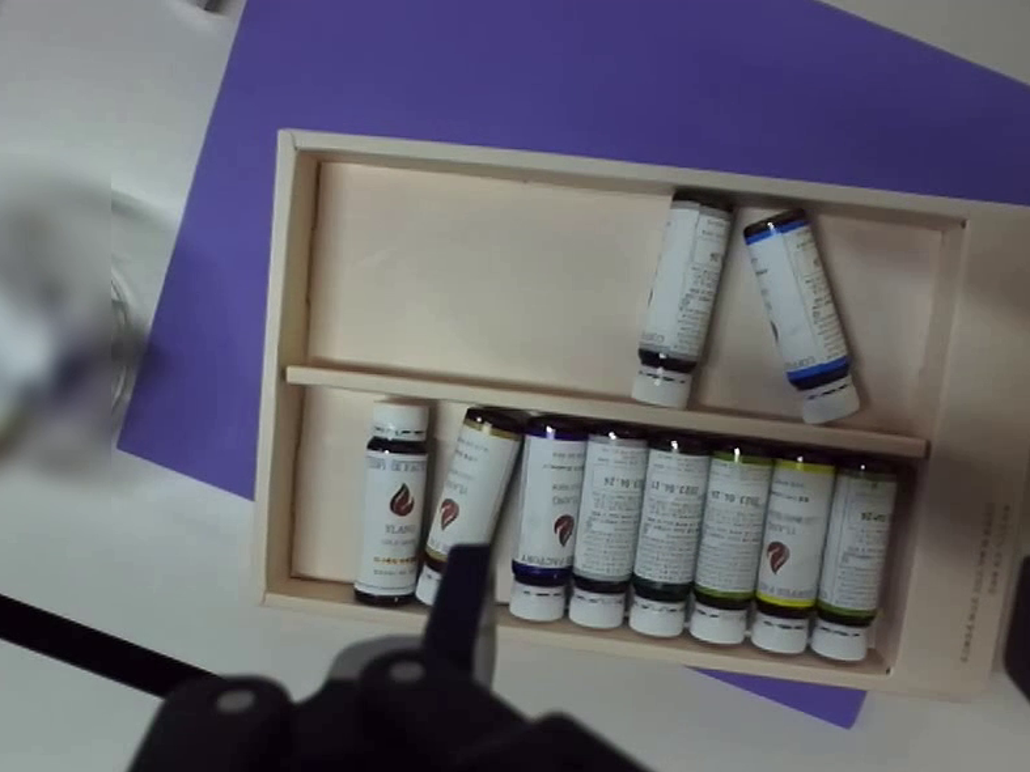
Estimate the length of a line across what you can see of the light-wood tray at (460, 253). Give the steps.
True size: about 28.8 cm
Edges: (264, 370), (1028, 457)
Apparent size = sqrt((1028 - 264)^2 + (457 - 370)^2) = 769 px
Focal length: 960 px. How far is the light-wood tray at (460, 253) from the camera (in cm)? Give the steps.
Distance = focal length * true size / apparent size = 960 * 28.8 / 769 = 36.0 cm
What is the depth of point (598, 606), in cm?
37.3
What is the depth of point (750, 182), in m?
0.346
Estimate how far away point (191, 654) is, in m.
0.408
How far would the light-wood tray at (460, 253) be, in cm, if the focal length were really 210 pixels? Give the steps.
Distance = focal length * true size / apparent size = 210 * 28.8 / 769 = 7.9 cm
